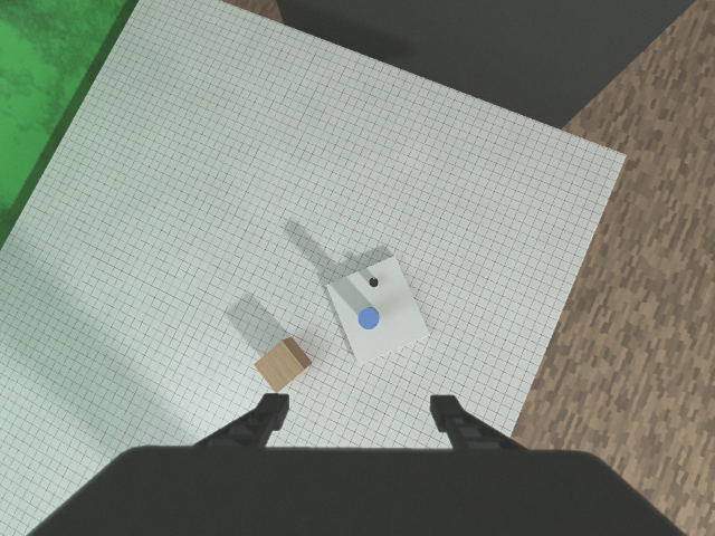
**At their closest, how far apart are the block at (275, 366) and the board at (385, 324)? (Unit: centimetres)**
5

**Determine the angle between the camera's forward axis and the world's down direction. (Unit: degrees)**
7

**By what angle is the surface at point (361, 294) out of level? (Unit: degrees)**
0

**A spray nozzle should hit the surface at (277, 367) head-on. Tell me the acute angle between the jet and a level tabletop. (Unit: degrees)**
90

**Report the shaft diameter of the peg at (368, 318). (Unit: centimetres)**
2

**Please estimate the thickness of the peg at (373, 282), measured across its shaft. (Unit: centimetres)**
1

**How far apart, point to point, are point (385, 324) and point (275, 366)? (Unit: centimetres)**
13

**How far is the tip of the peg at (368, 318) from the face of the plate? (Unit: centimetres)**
6

